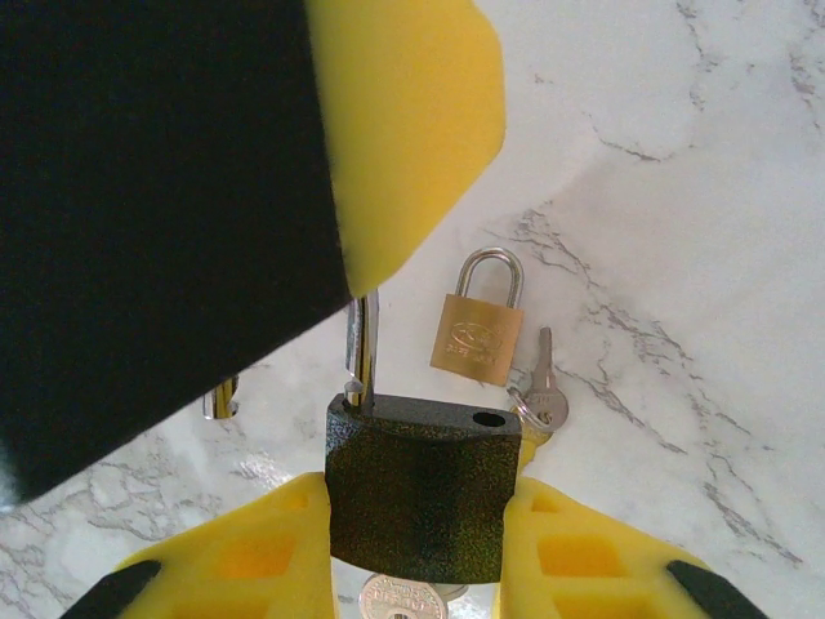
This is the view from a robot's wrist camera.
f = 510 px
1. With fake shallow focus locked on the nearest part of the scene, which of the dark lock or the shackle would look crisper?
the dark lock
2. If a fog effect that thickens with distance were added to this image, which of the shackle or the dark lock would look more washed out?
the shackle
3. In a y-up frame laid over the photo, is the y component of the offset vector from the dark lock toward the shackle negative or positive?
positive
